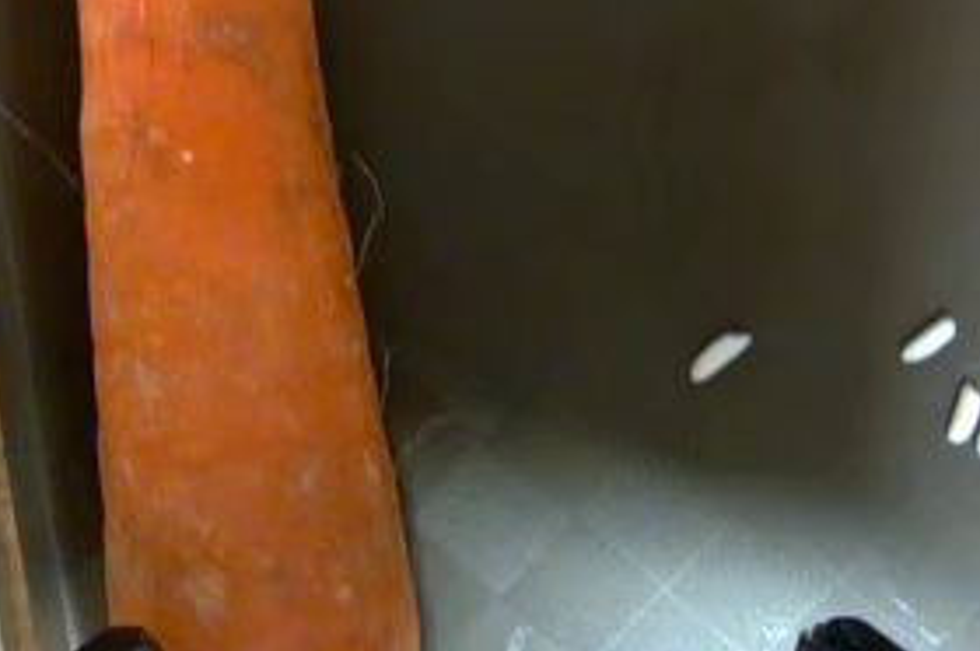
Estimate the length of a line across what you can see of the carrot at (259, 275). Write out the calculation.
Physical size ~ 2.3 cm
Edges: (92, 304), (351, 260)
Size in pixels = sqrt((351 - 92)**2 + (304 - 260)**2) = 263 px
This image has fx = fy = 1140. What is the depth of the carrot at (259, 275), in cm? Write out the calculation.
Distance from the camera = focal length * physical size / size in pixels = 1140 * 2.3 / 263 = 10.0 cm
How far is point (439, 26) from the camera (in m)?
0.11
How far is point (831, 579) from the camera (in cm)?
11.6
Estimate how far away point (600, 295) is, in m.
0.11
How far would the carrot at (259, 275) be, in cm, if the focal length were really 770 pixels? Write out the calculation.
Distance from the camera = focal length * physical size / size in pixels = 770 * 2.3 / 263 = 6.7 cm
